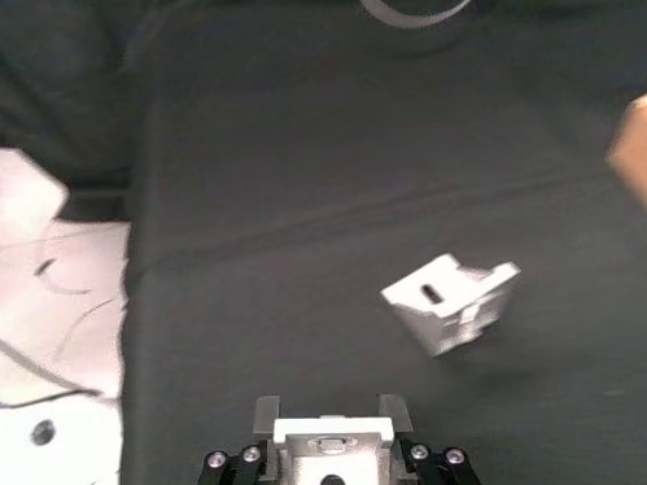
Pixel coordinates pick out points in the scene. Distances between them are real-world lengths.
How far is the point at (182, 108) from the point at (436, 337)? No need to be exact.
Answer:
0.23 metres.
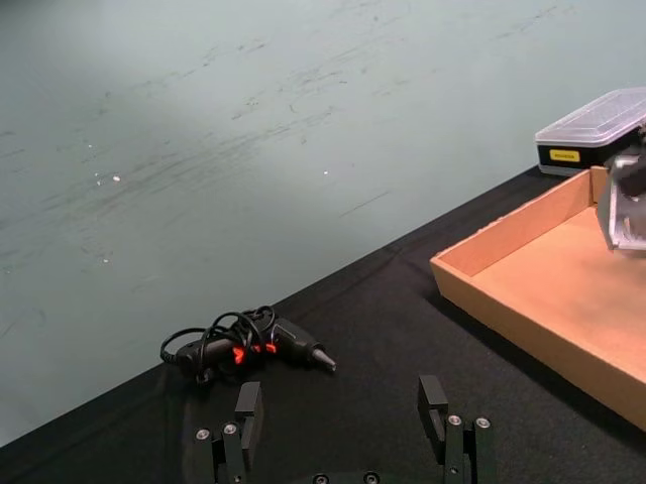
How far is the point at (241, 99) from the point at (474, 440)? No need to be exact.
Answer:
0.61 metres.
